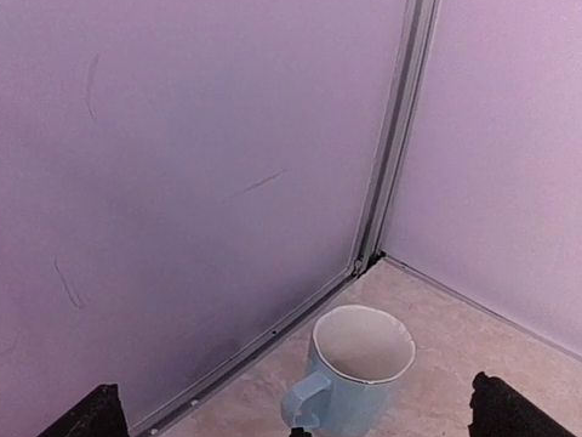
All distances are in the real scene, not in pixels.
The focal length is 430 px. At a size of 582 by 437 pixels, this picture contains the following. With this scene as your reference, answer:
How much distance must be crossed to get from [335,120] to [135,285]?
0.263 metres

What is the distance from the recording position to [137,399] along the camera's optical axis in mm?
358

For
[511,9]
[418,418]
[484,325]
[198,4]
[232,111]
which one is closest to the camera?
[198,4]

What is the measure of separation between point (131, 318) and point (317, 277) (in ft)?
0.945

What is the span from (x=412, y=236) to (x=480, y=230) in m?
0.105

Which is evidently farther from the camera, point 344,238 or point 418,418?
point 344,238

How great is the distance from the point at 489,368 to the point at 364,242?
0.864ft

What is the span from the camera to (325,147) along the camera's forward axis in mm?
448

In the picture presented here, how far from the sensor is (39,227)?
0.739 feet

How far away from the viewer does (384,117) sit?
53.5cm

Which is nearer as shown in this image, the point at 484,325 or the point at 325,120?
the point at 325,120

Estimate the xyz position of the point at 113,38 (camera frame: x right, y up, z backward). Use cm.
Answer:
(-10.1, 10.1, -21.4)

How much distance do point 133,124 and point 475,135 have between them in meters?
0.416

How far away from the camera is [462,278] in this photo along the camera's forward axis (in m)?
0.578

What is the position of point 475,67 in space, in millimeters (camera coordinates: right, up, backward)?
(227, 183, -469)

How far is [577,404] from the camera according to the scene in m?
0.395

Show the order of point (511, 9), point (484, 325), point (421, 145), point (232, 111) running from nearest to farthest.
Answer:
point (232, 111), point (511, 9), point (484, 325), point (421, 145)

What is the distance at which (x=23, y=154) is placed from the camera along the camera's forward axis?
0.656 ft

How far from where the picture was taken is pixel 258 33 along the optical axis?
302 millimetres

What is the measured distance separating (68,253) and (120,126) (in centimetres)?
8.7

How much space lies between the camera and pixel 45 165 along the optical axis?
21.4cm

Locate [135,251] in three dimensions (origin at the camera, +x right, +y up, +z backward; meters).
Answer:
(-0.113, -0.025, -0.296)

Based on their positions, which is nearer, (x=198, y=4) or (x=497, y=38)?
(x=198, y=4)
